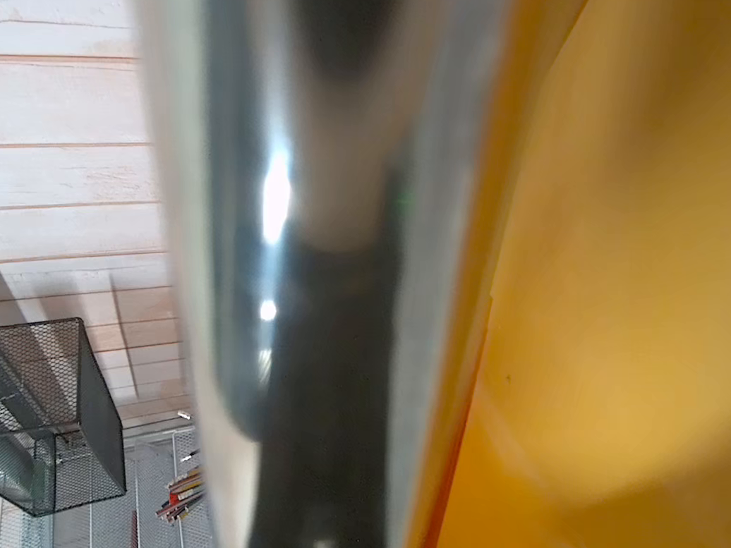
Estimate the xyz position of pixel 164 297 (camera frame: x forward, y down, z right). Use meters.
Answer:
(0.576, 0.029, -0.259)

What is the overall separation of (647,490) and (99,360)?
67.1 centimetres

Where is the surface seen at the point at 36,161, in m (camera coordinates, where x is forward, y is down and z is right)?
(0.377, -0.091, -0.284)

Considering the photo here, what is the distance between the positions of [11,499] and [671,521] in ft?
2.265

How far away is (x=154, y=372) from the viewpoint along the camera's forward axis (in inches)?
28.13

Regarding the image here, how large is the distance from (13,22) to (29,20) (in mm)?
10

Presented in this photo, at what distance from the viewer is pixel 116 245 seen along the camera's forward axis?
0.481 m

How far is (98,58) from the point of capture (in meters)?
0.332

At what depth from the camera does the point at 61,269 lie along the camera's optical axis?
483mm

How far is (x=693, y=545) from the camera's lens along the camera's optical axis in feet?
0.535

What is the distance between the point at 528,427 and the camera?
0.227 m

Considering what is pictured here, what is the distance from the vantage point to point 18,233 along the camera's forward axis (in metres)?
0.428

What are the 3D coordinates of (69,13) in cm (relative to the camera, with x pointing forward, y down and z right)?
(30.4, -16.6, -20.3)

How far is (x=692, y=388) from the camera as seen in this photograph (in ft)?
0.523

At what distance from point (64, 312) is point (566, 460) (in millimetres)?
561

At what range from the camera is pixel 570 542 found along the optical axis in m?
0.204
